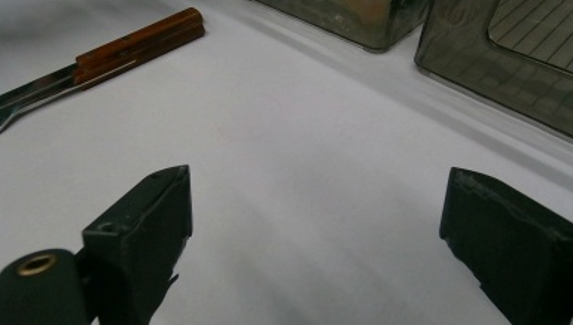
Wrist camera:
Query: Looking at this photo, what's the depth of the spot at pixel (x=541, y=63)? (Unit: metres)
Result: 0.150 m
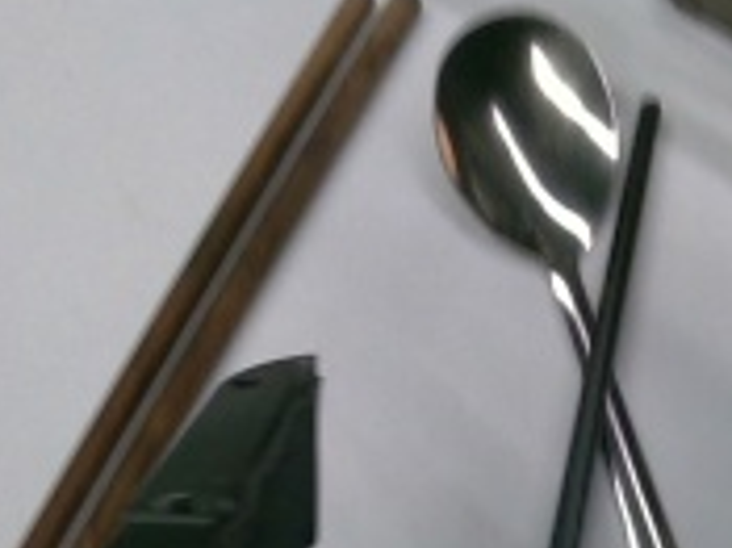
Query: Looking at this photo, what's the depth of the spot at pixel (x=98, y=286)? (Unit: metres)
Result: 0.189 m
